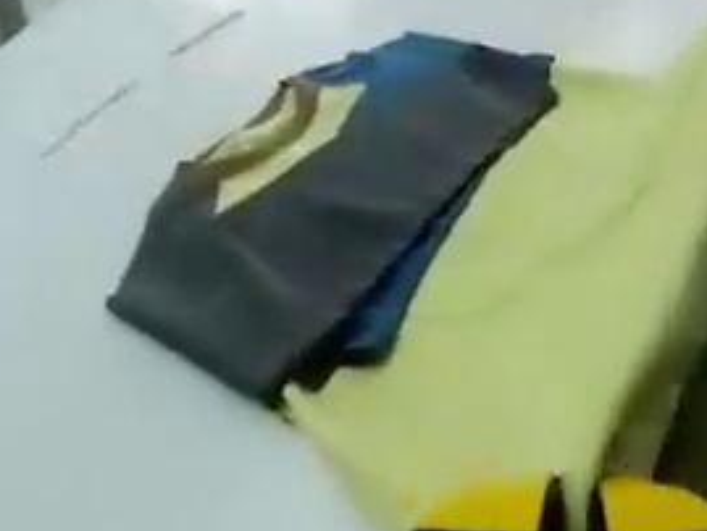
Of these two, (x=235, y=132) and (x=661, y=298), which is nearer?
(x=661, y=298)

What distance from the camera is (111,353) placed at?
31.3 centimetres

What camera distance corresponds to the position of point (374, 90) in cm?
41.9

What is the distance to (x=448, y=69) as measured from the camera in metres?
0.419

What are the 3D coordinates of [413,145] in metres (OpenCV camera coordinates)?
(0.038, -0.078, 0.361)

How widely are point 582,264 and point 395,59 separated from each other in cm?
26.0

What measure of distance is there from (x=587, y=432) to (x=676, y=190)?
0.301 feet

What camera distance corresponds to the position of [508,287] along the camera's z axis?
0.276 meters

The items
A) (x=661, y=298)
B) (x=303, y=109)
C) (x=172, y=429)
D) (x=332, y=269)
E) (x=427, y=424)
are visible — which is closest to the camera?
(x=661, y=298)

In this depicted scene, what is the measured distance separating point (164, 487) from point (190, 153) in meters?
0.260

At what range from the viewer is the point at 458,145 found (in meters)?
0.353

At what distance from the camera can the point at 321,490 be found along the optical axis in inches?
9.19

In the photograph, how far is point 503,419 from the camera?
230mm

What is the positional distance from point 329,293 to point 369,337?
0.035m

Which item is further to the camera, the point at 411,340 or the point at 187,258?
the point at 187,258

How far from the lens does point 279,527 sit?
227 mm

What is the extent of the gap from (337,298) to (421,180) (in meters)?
0.097

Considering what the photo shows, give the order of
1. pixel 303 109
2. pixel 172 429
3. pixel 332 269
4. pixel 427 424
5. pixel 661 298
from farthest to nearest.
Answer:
pixel 303 109, pixel 332 269, pixel 172 429, pixel 427 424, pixel 661 298

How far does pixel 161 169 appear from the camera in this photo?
0.423 m

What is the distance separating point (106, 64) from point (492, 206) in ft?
1.784

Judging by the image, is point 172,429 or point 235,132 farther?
point 235,132

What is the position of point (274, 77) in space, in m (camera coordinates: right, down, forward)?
(-0.079, -0.162, 0.478)

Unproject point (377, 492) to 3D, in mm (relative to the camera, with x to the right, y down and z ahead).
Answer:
(4, 95, 224)
